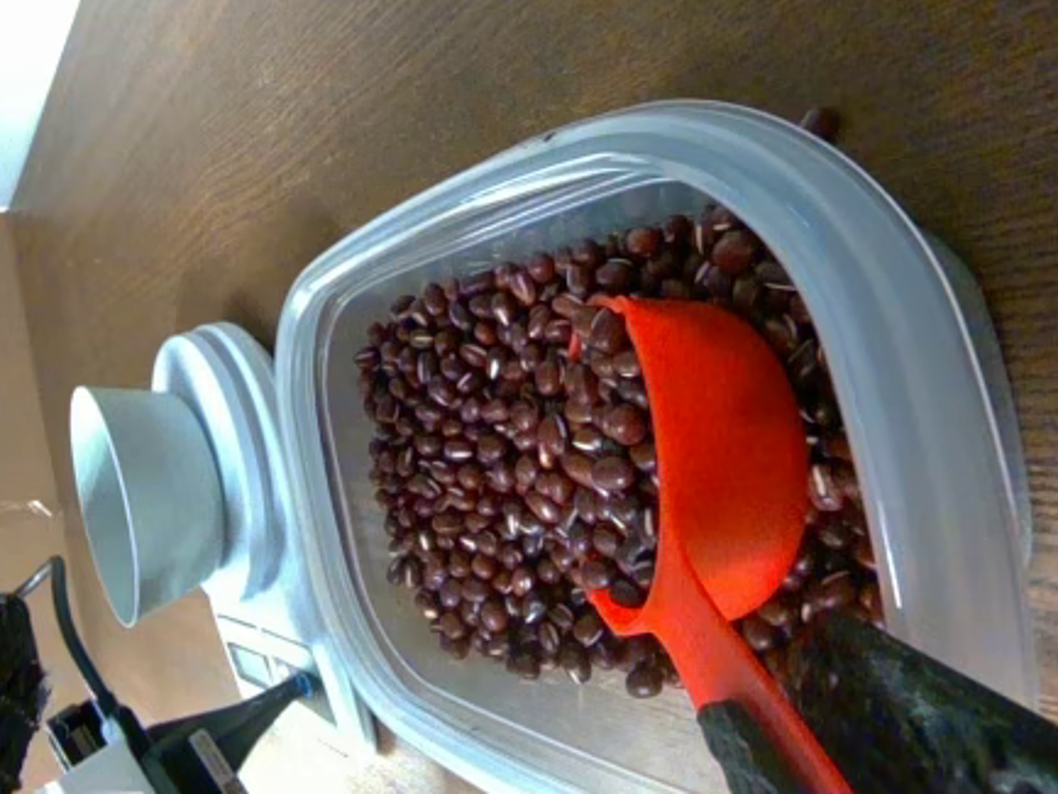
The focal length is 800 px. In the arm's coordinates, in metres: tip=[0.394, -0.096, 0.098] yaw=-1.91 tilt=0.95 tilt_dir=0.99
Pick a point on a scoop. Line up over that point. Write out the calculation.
Scoop: pixel (724, 411)
Where the gripper would land: (874, 451)
Offset right in the picture ≈ 0.002 m
Offset up in the picture ≈ 0.020 m
Picture right, in the arm's axes = (cos(yaw), sin(yaw)) = (cos(-1.91), sin(-1.91)) = (-0.333, -0.943)
Picture up, in the arm's axes = (-sin(yaw), cos(yaw)) = (0.943, -0.333)
Move = offset right · picture right + offset up · picture up = 0.002 · (-0.333, -0.943) + 0.020 · (0.943, -0.333) = (0.018, -0.009) m
Goal = tip + move = (0.394, -0.096) + (0.018, -0.009) = (0.412, -0.105) m
Length of the move = √(0.018² + (-0.009)²) = 0.02012 m
Lined up already (within 0.02 m)? 0.02012 ≥ 0.02, so no
